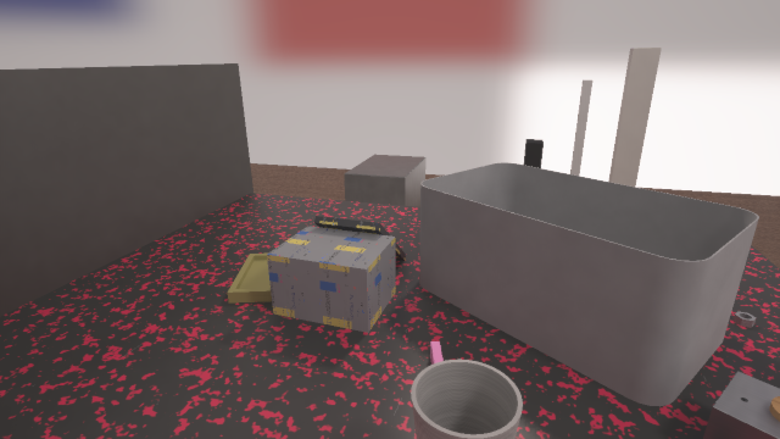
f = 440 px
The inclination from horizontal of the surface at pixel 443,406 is 84°.
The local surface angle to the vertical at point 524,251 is 0°.
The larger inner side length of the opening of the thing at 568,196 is 0.35 meters.
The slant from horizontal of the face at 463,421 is 84°.
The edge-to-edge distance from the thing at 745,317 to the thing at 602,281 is 0.03 meters.
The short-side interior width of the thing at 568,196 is 0.21 meters.
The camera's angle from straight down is 70°.
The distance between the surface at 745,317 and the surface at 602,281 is 0.28 meters.
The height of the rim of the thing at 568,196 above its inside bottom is 0.15 meters.
